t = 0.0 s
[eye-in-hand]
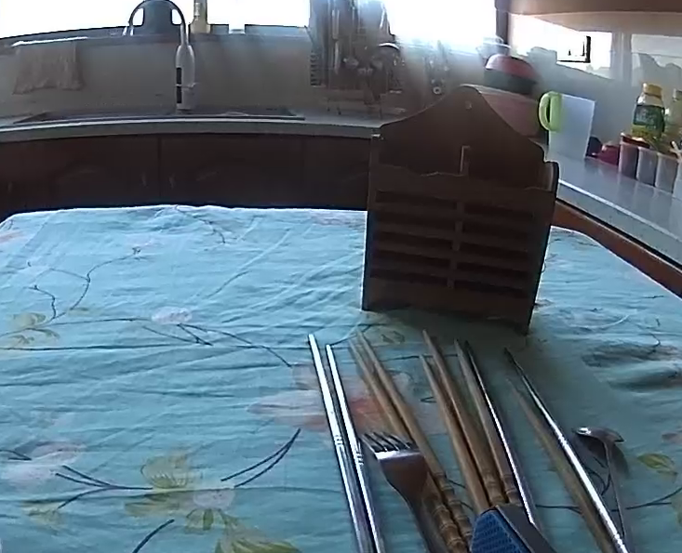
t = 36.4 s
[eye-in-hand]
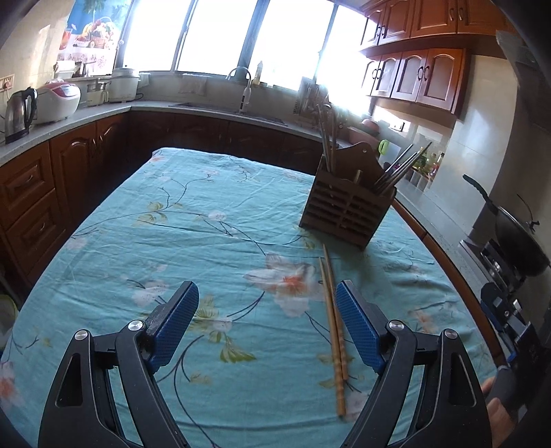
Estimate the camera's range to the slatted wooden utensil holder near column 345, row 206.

35.3 cm

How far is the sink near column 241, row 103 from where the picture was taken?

153.6 cm

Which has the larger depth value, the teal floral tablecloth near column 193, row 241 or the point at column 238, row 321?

the teal floral tablecloth near column 193, row 241

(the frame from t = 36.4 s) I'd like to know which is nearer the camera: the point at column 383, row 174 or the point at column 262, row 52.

the point at column 383, row 174

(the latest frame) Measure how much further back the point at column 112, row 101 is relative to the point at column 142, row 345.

107.1 cm

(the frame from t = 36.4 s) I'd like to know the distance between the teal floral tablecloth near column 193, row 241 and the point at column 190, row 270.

5.4 cm

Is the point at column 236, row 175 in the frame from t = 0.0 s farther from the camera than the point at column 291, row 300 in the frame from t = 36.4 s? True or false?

true

